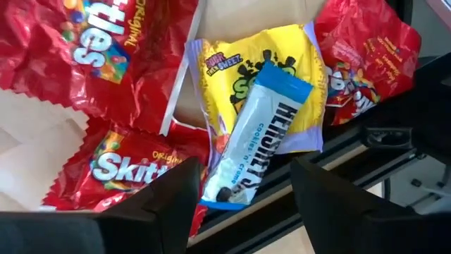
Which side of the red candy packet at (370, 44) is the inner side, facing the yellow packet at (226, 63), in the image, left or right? left
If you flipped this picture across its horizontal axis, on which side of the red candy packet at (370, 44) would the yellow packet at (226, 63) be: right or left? left
